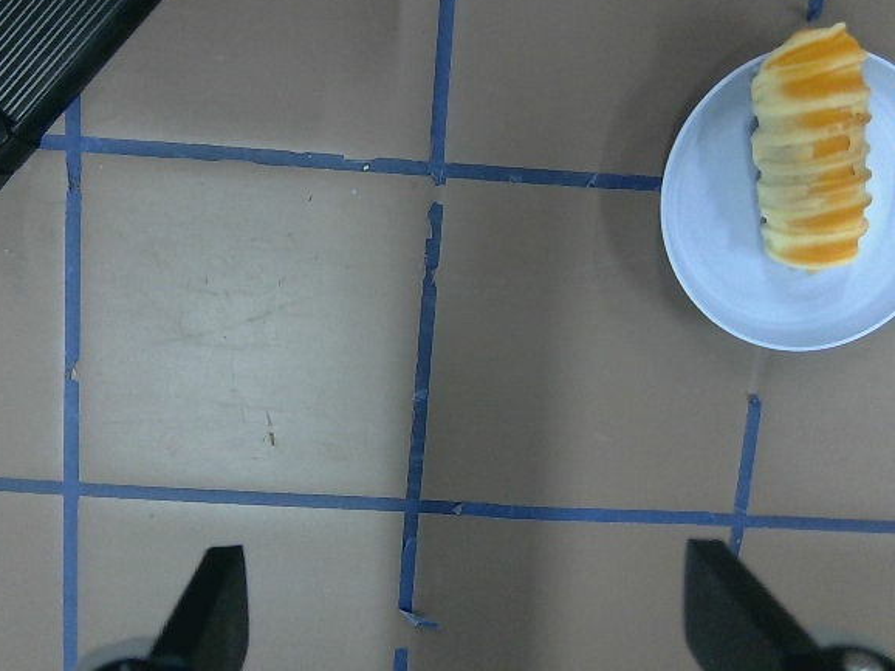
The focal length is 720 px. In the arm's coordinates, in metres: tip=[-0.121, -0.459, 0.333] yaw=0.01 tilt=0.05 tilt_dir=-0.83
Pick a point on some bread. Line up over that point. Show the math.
Bread: pixel (810, 90)
Where the gripper would land: (404, 314)
Error right in the picture ≈ 0.241 m
Error up in the picture ≈ 0.140 m
Picture right, in the arm's axes = (cos(yaw), sin(yaw)) = (cos(0.01), sin(0.01)) = (1.000, 0.010)
Picture up, in the arm's axes = (-sin(yaw), cos(yaw)) = (-0.010, 1.000)
Move = error right * picture right + error up * picture up = 0.241 * (1.000, 0.010) + 0.140 * (-0.010, 1.000) = (0.240, 0.142) m
New position = tip + move = (-0.121, -0.459) + (0.240, 0.142) = (0.119, -0.317) m
Length of the move = sqrt(0.240^2 + 0.142^2) = 0.279 m
Lined up before moving (within 0.02 m)? 0.279 >= 0.02, so no
